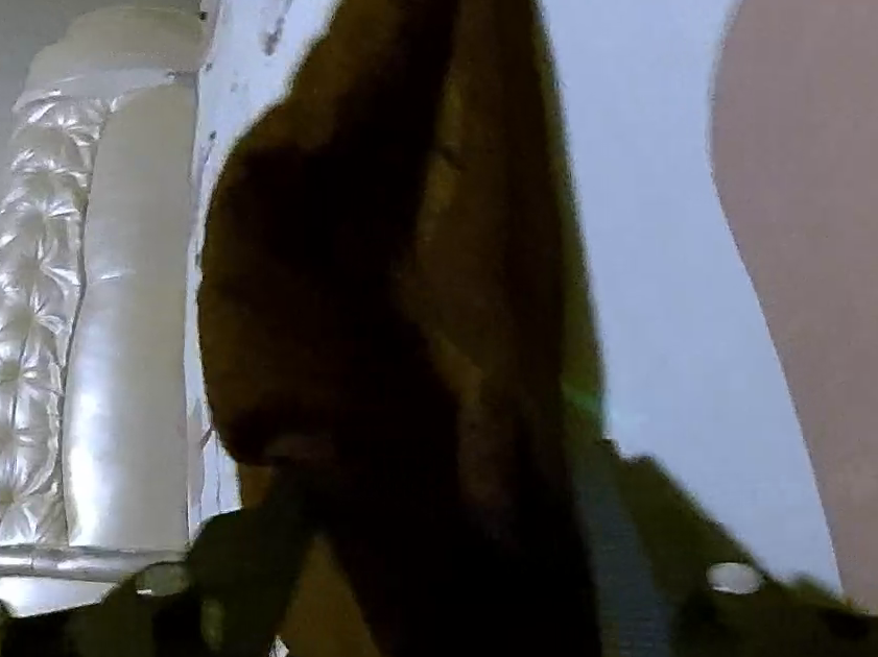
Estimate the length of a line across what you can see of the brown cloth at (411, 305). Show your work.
True size: about 8.1 cm
Endpoints: (199, 325), (563, 292)
Size in pixels = sqrt((563 - 199)^2 + (325 - 292)^2) = 365 px
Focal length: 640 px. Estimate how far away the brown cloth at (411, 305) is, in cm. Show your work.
Depth = focal length * true size / size in pixels = 640 * 8.1 / 365 = 14.2 cm
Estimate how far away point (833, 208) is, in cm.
8.2
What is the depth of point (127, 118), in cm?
144.1
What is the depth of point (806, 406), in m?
0.085
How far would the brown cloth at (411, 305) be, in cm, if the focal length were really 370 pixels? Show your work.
Depth = focal length * true size / size in pixels = 370 * 8.1 / 365 = 8.2 cm
